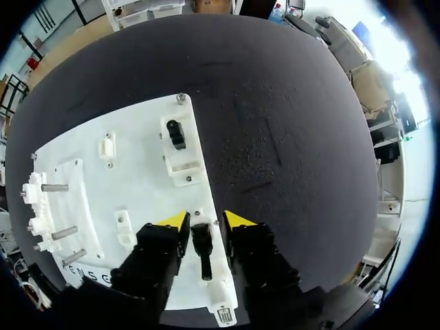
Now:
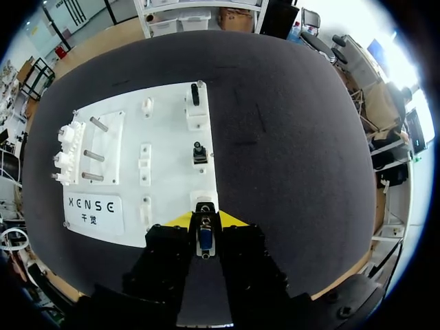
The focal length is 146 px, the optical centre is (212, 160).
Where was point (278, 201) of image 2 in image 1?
[296, 243]
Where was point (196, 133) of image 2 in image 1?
[187, 189]
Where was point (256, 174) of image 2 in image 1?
[272, 224]
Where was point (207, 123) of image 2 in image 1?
[200, 170]
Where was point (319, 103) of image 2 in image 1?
[331, 106]
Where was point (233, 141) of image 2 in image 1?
[241, 188]
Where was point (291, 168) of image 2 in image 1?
[309, 203]
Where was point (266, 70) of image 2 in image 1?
[269, 65]
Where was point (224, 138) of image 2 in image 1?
[228, 185]
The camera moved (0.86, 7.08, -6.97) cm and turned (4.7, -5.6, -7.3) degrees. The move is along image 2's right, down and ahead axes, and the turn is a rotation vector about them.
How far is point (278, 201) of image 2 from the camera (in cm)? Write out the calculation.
In image 1: (296, 243)
Lens distortion: too large to triangulate
Depth ≈ 19.1 cm
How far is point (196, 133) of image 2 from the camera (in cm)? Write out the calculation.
In image 1: (187, 189)
Lens distortion: small
Without the rotation = (187, 189) rotated by (-4.7, 5.6, 7.3) degrees = (197, 199)
Shift in y = 199 − 133 = 66 px
Pixels from centre = 199 − 160 = 39 px
Depth = (focal length × move down − pixels from centre × move ahead) / shift = (146 × 7.08 − 39 × (-6.97)) / 66 = (1033.68 − (-271.83)) / 66 = 1305.51 / 66 = 19.8 cm
